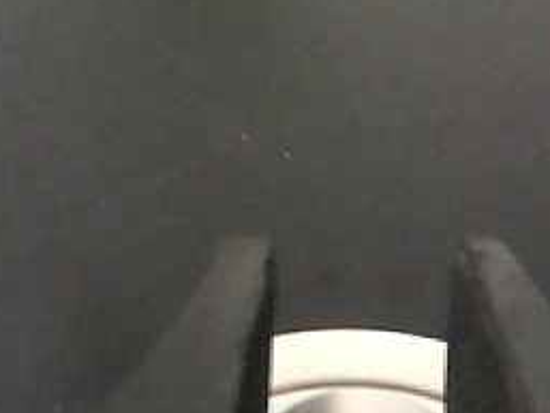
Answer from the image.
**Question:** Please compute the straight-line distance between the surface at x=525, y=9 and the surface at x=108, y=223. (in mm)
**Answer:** 313

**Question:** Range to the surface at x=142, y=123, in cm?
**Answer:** 59.8

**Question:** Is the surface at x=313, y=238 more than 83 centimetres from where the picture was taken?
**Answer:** No

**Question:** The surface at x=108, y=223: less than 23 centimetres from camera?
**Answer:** No

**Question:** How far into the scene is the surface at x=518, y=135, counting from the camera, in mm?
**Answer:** 577

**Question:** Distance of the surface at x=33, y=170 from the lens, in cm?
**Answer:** 57.0

